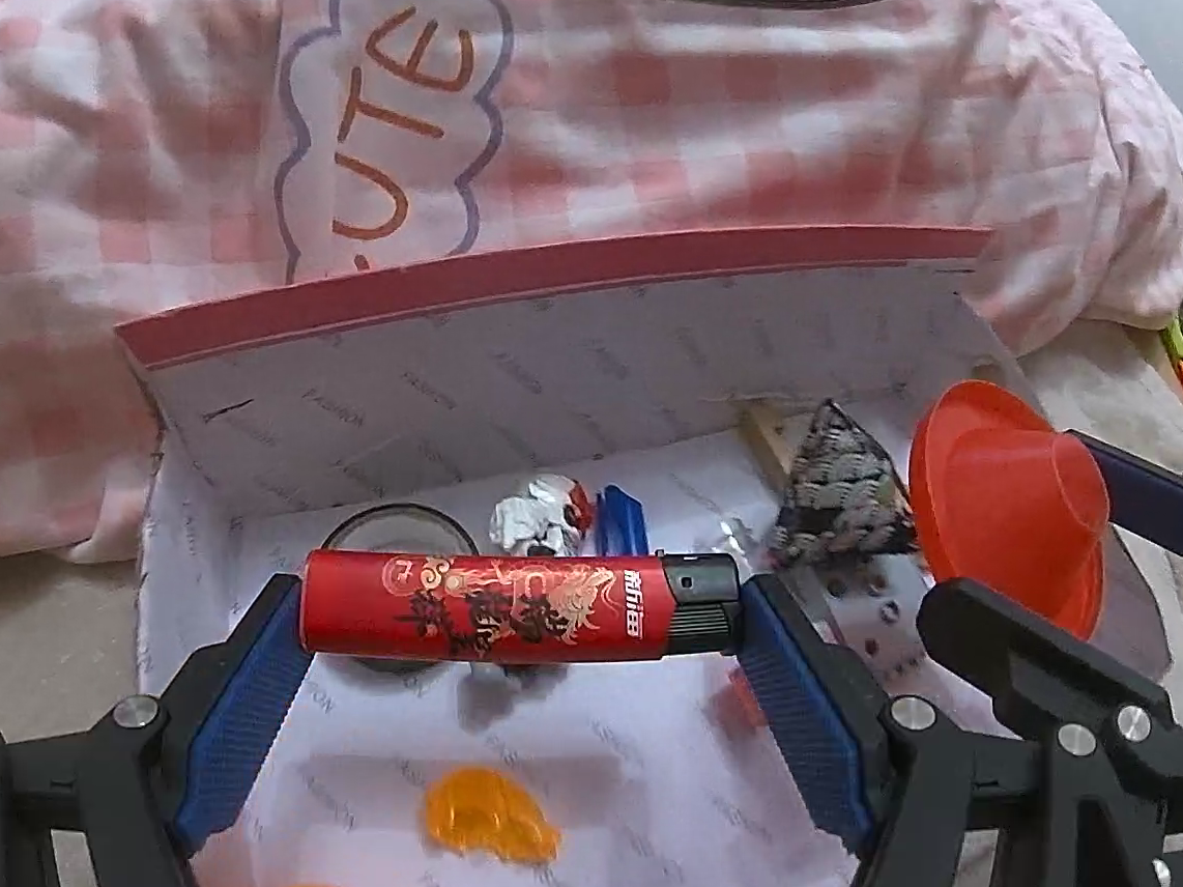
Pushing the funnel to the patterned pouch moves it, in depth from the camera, farther
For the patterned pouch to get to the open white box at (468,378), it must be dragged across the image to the left.
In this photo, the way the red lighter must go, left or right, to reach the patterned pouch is right.
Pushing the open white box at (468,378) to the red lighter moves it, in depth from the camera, closer
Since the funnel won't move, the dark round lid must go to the right in the image to meet it.
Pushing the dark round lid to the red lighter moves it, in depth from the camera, closer
